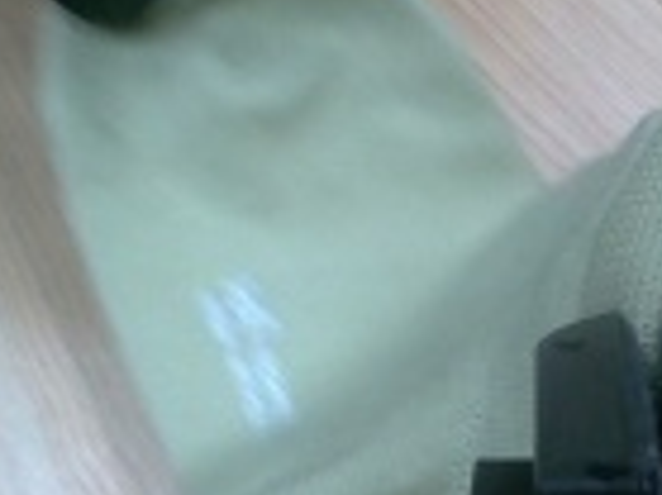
depth reading for the sock seen at x=273, y=192: 0.186 m.
the point at x=416, y=278 vs the point at x=326, y=468 nearer: The point at x=326, y=468.
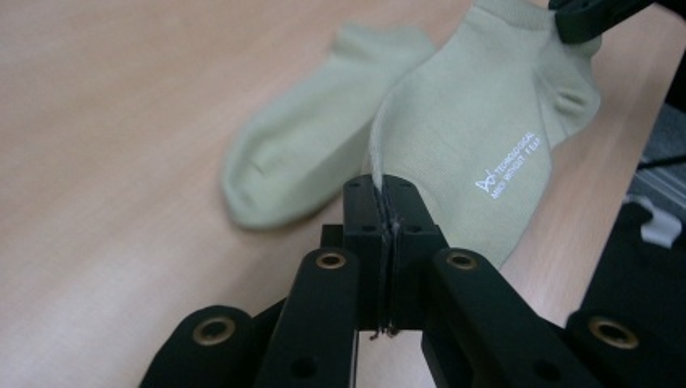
depth reading for the plain sock seen at x=308, y=138: 0.212 m.
the point at x=406, y=288 vs the point at x=295, y=265 nearer: The point at x=406, y=288.
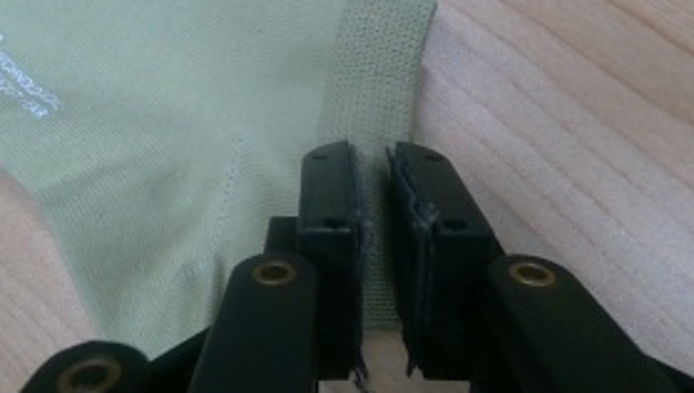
depth reading for the ribbed cuff seen at x=381, y=43: 0.099 m.
